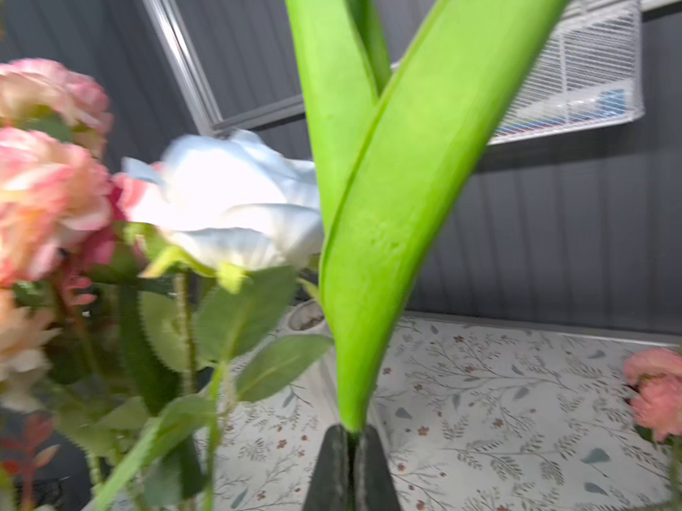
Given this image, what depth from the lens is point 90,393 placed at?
228 millimetres

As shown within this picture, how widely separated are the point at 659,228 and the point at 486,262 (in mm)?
259

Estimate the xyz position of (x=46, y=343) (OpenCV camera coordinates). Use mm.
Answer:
(-165, 46, 216)

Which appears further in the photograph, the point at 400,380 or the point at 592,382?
the point at 400,380

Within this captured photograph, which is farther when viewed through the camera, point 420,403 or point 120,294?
point 420,403

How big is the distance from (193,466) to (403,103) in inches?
7.49

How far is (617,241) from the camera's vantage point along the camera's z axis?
546 millimetres

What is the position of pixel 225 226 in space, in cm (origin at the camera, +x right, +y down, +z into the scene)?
(-4.1, -1.0, 13.2)

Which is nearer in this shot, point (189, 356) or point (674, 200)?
point (189, 356)

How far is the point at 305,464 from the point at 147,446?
19.01 inches

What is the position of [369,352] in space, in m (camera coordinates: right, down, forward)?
(0.006, 0.019, 0.078)

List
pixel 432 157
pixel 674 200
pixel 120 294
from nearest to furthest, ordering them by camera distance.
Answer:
pixel 432 157, pixel 120 294, pixel 674 200

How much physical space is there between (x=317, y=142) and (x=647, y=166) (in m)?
0.59

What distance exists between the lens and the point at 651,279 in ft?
1.79

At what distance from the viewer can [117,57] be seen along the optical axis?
0.74m

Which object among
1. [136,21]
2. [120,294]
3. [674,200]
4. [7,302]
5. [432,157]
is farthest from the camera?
[136,21]

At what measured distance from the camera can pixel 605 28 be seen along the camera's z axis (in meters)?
0.36

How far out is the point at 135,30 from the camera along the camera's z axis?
2.528 ft

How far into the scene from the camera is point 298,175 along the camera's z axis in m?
0.14

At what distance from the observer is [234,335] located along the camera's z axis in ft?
0.55

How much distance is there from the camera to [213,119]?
0.88 m

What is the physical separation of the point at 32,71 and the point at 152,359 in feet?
0.58

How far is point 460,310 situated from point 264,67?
0.63 metres
